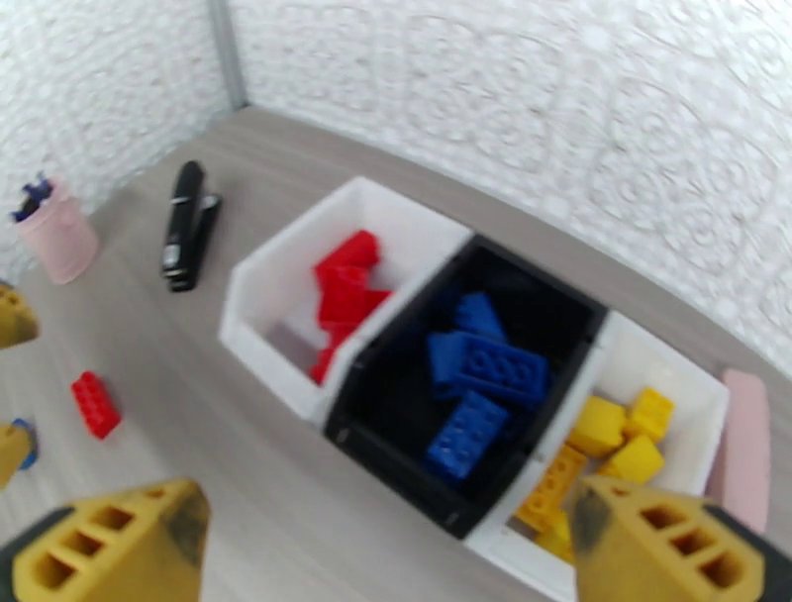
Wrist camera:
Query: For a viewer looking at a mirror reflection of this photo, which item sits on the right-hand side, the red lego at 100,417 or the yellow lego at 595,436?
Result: the red lego
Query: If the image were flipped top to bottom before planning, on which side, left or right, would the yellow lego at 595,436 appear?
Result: right
